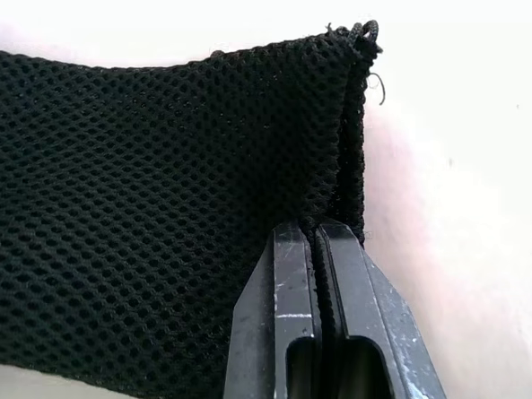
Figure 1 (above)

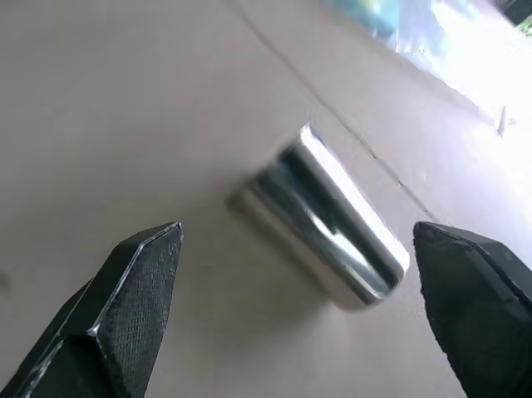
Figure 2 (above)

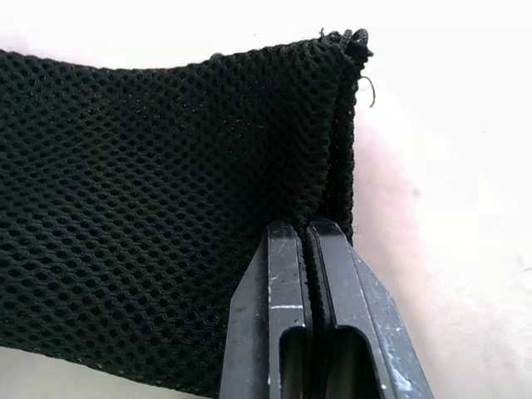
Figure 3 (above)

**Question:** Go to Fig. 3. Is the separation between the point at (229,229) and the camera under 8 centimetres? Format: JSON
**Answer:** {"answer": false}

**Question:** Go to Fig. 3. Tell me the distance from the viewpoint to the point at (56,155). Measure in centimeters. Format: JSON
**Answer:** {"answer_cm": 10.7}

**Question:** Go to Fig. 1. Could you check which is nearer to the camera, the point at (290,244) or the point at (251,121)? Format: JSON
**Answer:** {"answer": "point at (290,244)"}

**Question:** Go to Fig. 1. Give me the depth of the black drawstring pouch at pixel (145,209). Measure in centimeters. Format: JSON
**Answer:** {"answer_cm": 10.1}

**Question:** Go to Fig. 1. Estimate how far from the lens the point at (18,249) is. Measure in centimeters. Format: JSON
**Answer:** {"answer_cm": 9.1}

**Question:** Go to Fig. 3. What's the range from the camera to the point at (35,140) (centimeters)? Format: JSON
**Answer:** {"answer_cm": 10.9}

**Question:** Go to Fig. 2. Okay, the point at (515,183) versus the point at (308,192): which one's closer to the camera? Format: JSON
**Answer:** {"answer": "point at (308,192)"}

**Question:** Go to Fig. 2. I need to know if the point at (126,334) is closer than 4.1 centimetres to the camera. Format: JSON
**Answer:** {"answer": false}

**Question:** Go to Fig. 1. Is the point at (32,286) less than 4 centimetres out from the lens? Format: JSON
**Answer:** {"answer": false}

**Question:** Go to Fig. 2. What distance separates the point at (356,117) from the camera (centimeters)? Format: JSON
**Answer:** {"answer_cm": 25.6}

